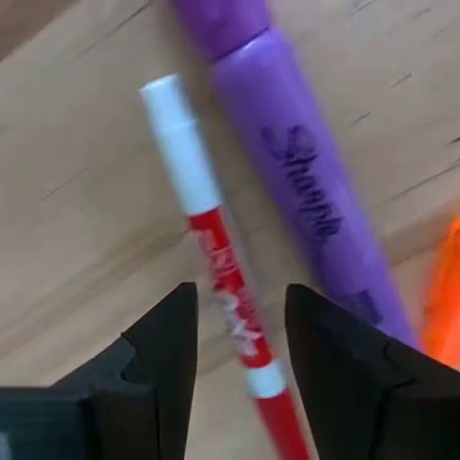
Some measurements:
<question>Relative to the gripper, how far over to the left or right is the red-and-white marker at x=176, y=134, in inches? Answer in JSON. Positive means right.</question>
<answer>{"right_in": -0.7}</answer>
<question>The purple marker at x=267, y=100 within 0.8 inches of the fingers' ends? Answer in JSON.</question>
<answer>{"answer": false}</answer>
